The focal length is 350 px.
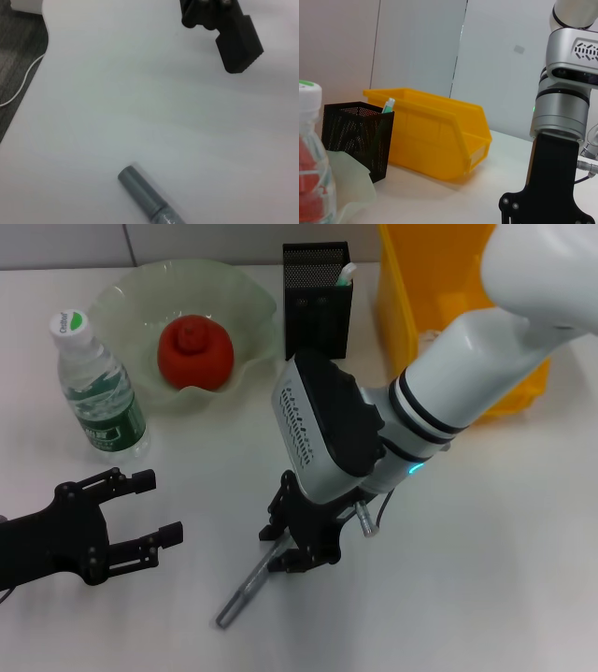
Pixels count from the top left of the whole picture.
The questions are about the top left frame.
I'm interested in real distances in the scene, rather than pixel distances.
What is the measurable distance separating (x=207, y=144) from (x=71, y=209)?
9.5 centimetres

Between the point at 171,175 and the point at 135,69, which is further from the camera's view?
the point at 135,69

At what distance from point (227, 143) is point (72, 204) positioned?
0.106 meters

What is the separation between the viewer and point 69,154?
8.86 inches

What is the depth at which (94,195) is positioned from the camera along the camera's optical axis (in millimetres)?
211

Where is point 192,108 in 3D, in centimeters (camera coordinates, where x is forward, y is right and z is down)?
(24.8, 3.0, -0.2)

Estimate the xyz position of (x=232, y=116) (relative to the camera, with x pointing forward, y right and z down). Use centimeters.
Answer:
(24.5, 5.7, 0.3)

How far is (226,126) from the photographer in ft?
0.790

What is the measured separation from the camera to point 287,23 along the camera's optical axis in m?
0.296

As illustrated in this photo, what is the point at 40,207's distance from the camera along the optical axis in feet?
0.678

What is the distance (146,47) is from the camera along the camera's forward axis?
278 millimetres

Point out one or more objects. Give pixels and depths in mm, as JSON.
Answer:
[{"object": "tabletop", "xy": [135, 93], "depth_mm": 253}, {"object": "knife", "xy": [158, 211], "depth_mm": 196}]

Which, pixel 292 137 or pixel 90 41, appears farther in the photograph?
pixel 90 41

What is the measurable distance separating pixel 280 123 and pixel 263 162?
34mm

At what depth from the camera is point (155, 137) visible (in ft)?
0.768

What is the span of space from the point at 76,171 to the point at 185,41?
13.6 centimetres

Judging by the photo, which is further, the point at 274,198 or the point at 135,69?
the point at 135,69

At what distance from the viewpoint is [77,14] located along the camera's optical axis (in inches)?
11.66
